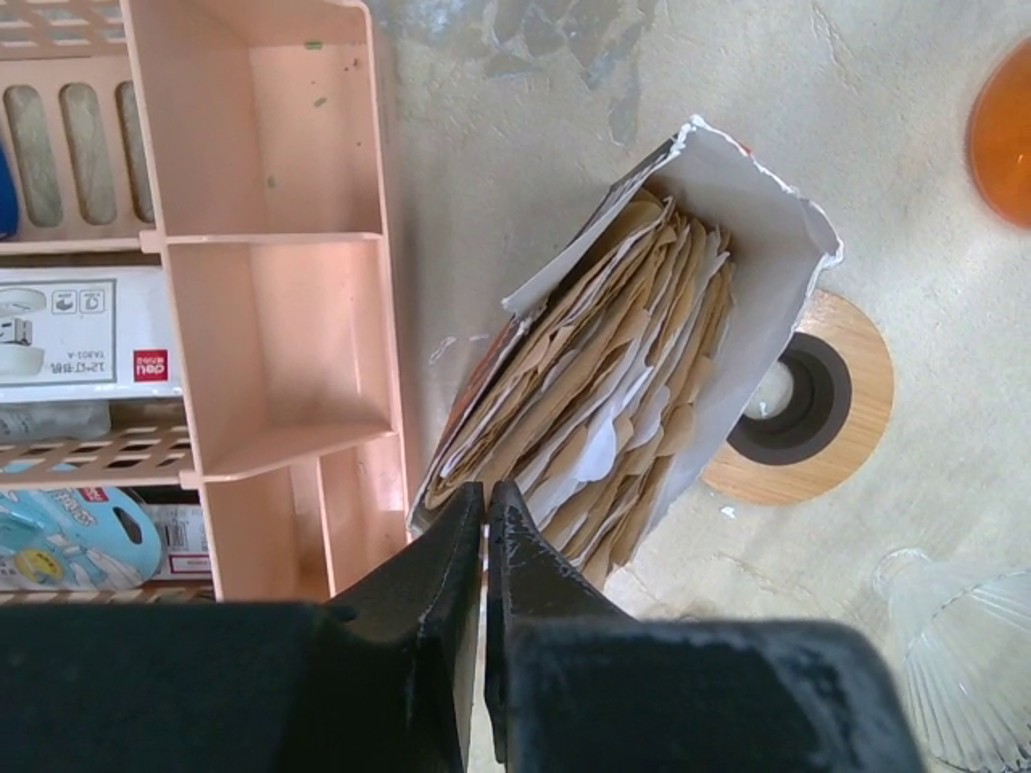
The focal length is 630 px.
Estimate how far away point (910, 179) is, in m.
0.280
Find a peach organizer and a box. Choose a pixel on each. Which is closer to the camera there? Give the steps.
Peach organizer: pixel (260, 92), depth ≈ 26.6 cm
Box: pixel (84, 330), depth ≈ 24.1 cm
Compare the depths: 24.1 < 26.6
Answer: box
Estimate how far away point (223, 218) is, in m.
0.234
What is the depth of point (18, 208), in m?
0.273
